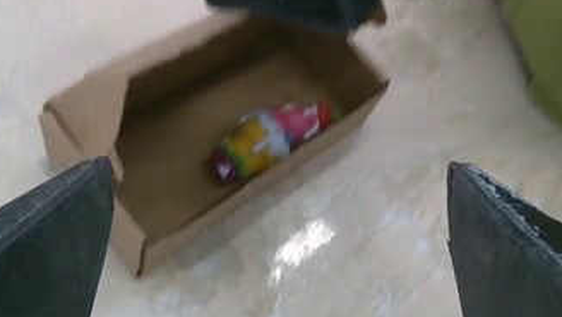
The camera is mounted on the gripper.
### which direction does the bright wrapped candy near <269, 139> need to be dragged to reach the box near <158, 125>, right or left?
left

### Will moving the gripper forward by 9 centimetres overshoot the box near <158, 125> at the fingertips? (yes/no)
No

